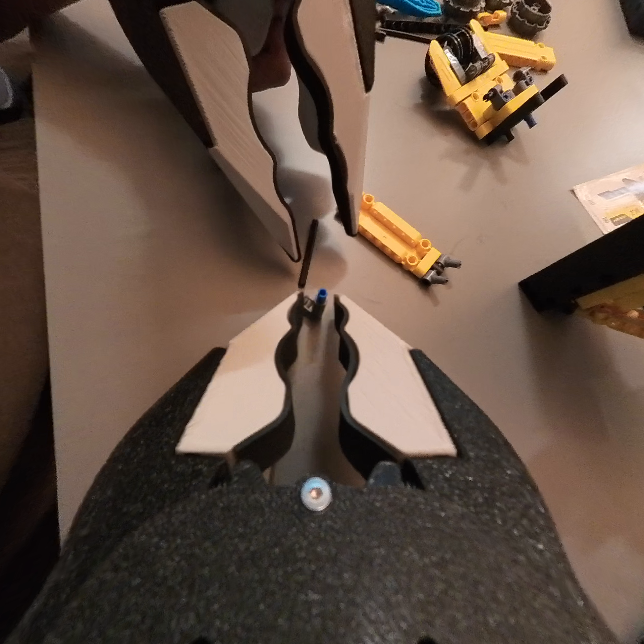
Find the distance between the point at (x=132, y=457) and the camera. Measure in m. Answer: 0.062 meters, roughly.
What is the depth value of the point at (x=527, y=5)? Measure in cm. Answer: Somewhere near 26.3 centimeters.
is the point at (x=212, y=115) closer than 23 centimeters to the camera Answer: yes
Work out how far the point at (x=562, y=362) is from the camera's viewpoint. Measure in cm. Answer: The depth is 17.4 centimeters.
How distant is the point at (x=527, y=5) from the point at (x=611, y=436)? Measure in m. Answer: The distance is about 0.391 meters.
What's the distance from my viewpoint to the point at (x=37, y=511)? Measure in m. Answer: Roughly 0.129 meters from the viewpoint.
